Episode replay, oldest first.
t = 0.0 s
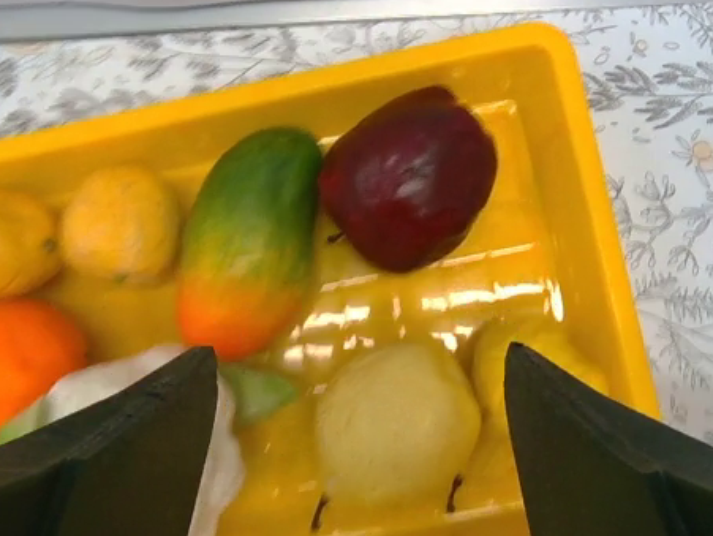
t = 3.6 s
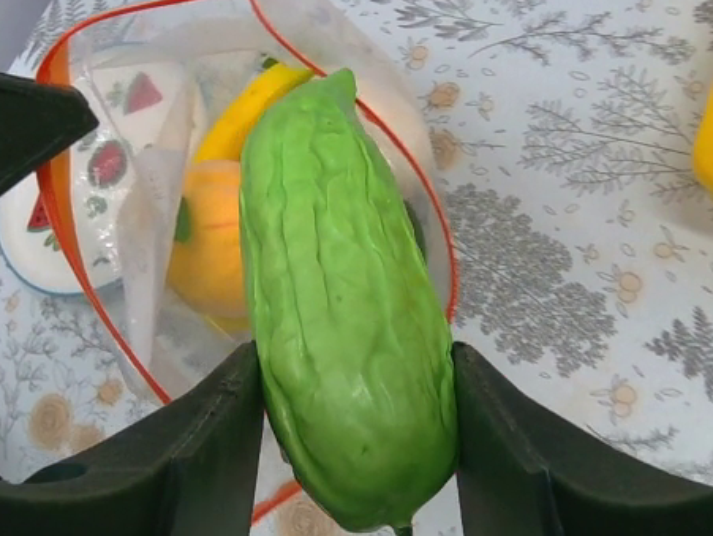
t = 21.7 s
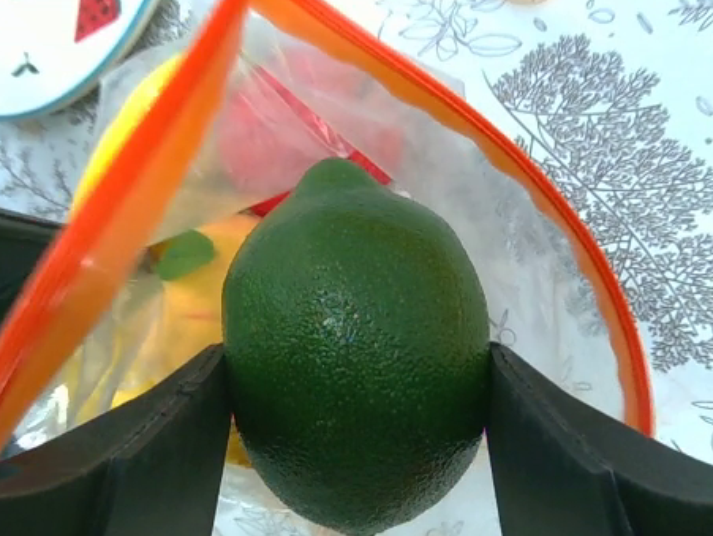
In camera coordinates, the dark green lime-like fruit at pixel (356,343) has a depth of 121 mm.
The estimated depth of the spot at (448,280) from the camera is 130 mm.
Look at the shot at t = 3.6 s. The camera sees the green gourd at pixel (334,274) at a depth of 130 mm.
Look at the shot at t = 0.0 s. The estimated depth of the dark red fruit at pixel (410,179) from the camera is 277 mm.
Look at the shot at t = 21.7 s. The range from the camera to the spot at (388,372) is 121 mm.
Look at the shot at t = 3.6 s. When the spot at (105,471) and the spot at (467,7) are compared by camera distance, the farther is the spot at (467,7).
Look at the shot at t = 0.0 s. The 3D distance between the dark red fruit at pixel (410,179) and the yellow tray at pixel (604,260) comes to 94 mm.
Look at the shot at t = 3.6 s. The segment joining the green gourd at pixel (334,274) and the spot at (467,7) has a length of 339 mm.
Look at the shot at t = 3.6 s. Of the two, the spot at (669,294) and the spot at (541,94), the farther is the spot at (541,94).
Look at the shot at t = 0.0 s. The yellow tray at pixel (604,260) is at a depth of 275 mm.
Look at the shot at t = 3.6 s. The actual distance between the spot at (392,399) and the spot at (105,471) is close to 57 mm.
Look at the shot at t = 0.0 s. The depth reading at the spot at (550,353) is 273 mm.
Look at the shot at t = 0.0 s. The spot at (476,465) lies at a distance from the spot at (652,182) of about 181 mm.
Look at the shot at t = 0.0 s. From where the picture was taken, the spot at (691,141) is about 340 mm away.
